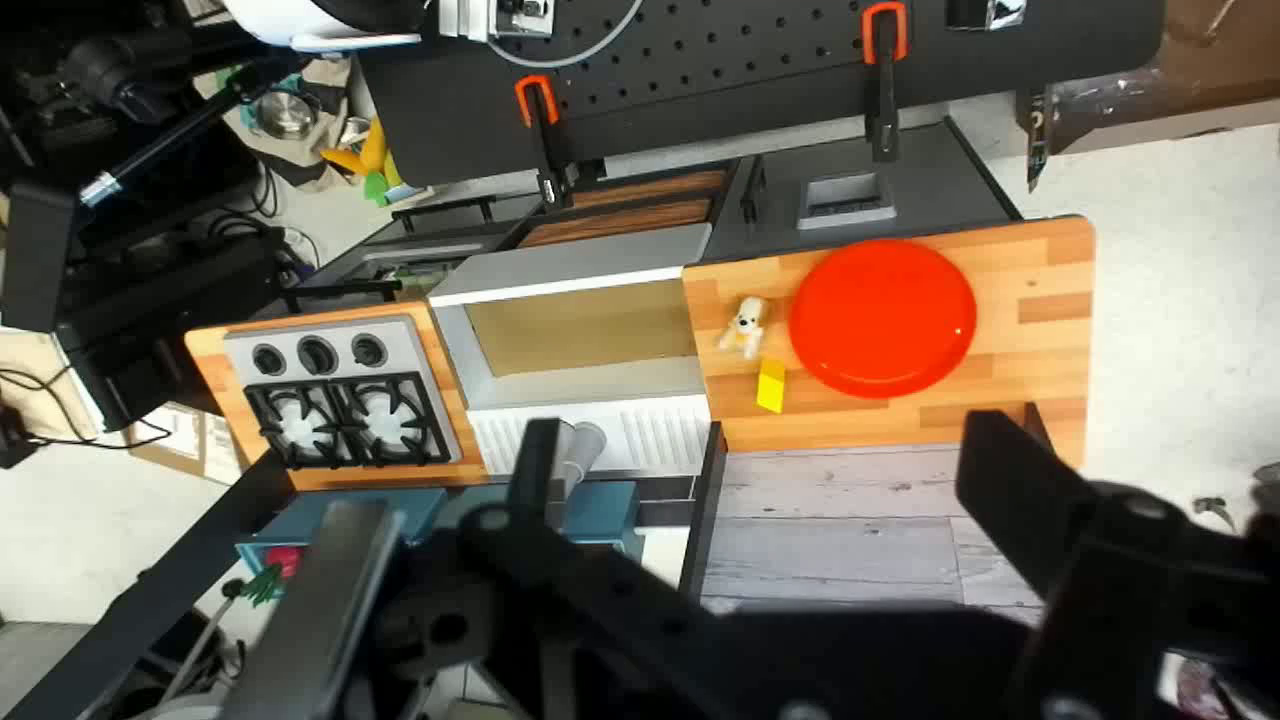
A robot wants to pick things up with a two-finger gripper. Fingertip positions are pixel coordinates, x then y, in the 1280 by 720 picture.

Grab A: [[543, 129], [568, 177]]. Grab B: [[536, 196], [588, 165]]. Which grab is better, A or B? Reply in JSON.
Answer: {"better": "B", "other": "too_narrow"}

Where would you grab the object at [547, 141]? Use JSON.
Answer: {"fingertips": [[520, 158], [577, 137]]}

